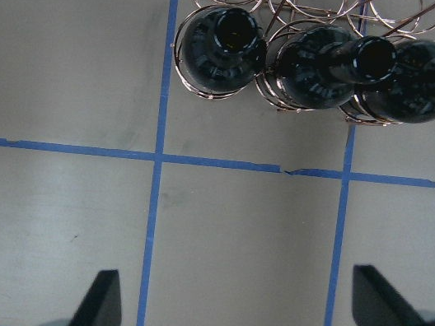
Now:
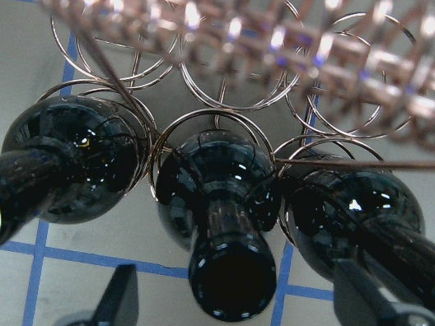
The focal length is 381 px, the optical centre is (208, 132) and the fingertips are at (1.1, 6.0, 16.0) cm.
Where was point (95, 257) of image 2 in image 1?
[201, 159]
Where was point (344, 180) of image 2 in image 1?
[405, 50]
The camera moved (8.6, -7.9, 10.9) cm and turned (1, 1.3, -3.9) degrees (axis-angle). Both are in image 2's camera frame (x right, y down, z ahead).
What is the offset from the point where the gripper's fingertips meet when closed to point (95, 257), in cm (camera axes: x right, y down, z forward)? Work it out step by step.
In image 1: (201, 159)
Lens distortion: small
Corrected for the turn = (201, 159) rotated by (-1, -1.3, 3.9) degrees = (190, 165)
Shift in x = 190 - 95 = 95 px
Pixels from centre = 190 - 208 = -18 px
Depth = (focal length * move right - pixels from centre * move ahead) / shift = (381 * 8.6 - (-18) * 10.9) / 95 = (3276.6 - (-196.2)) / 95 = 3472.8 / 95 = 36.6 cm
Right of the camera = (x - centre x) * depth / focal length = (95 - 208) * 36.6 / 381 = -10.9 cm
Down from the camera = (y - centre y) * depth / focal length = (257 - 132) * 36.6 / 381 = 12.0 cm
From the fingertips = (right, down, depth) - fingertips = (-10.9, 12.0, 36.6) - (1.1, 6.0, 16.0) = (-12.0, 6.0, 20.6) cm
Between the fingers? no
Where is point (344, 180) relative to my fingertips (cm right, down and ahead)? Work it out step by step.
In image 1: (405, 50)
Lens distortion: small
Corrected for the turn = (405, 50) rotated by (-1, -1.3, 3.9) degrees = (398, 71)
Shift in y = 71 - 180 = -109 px
Pixels from centre = 71 - 132 = -61 px
Depth = (focal length * move down - pixels from centre * move ahead) / shift = (381 * (-7.9) - (-61) * 10.9) / (-109) = (-3009.9 - (-664.9)) / (-109) = -2345 / (-109) = 21.5 cm
Right of the camera = (x - centre x) * depth / focal length = (344 - 208) * 21.5 / 381 = 7.7 cm
Down from the camera = (y - centre y) * depth / focal length = (180 - 132) * 21.5 / 381 = 2.7 cm
From the fingertips = (right, down, depth) - fingertips = (7.7, 2.7, 21.5) - (1.1, 6.0, 16.0) = (6.6, -3.3, 5.5) cm
Between the fingers? no
